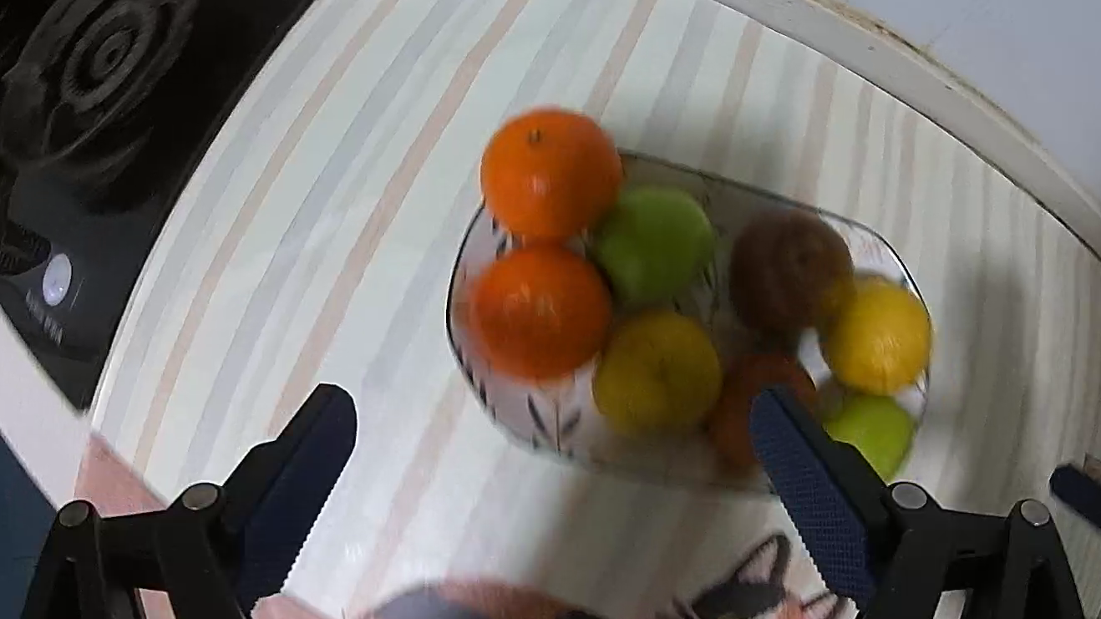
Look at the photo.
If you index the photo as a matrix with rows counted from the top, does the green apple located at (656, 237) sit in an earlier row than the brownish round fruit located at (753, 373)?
yes

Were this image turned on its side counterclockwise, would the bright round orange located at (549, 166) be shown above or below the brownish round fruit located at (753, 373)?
below

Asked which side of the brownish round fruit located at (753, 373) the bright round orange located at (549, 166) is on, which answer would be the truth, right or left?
left

